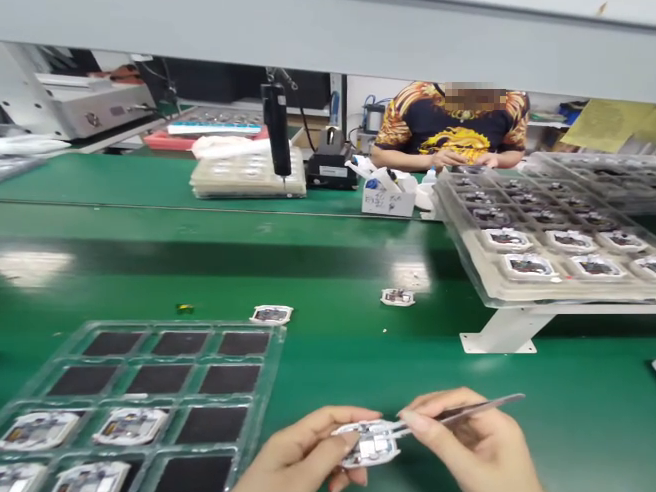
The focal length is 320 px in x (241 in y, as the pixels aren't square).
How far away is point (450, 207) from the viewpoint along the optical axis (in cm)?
39.8

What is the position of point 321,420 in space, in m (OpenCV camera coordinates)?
(-0.006, 0.185, 0.240)

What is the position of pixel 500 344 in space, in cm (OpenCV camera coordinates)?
(21.2, 16.1, 34.5)

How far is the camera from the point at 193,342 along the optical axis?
1.375 feet

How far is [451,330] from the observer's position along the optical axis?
402 mm

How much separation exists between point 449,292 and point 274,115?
1.665ft

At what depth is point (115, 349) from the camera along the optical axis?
502 mm

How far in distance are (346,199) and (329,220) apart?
0.08 metres

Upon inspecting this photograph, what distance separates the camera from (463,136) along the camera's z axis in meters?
1.05

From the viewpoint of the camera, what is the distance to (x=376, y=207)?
701 millimetres

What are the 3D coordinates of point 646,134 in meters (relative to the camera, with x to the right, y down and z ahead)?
(0.589, -0.280, 0.516)

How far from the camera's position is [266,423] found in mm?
313

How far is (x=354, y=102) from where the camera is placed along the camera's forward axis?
2.55 meters

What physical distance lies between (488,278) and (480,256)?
0.123 feet

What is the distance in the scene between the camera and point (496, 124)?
1.05 m
